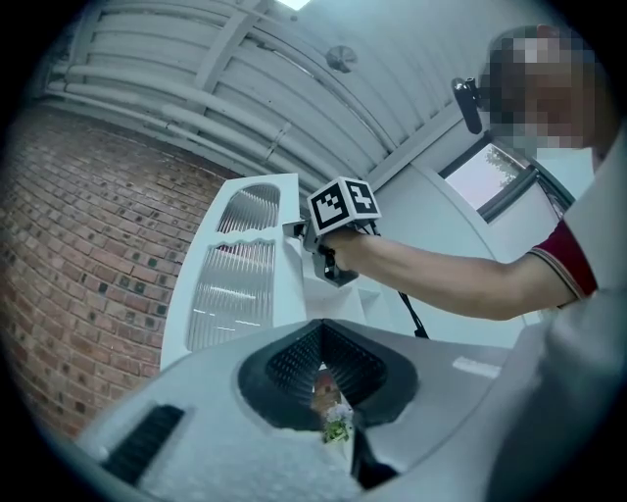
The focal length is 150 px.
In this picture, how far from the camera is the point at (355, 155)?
Relative to the camera, the point at (355, 155) sits at a depth of 1.41 meters.

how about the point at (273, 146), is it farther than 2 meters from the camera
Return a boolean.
False

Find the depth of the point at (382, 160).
The camera is separated from the point at (382, 160) by 1.46 meters.

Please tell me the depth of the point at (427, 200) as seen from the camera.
Looking through the camera, the point at (427, 200) is about 1.10 meters away.

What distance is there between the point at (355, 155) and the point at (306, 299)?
The Euclidean distance from the point at (355, 155) to the point at (306, 299) measures 1.51 meters.

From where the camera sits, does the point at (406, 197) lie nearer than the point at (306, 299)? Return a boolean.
False

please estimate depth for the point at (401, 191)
Seen from the camera, the point at (401, 191) lies at a depth of 1.34 meters.

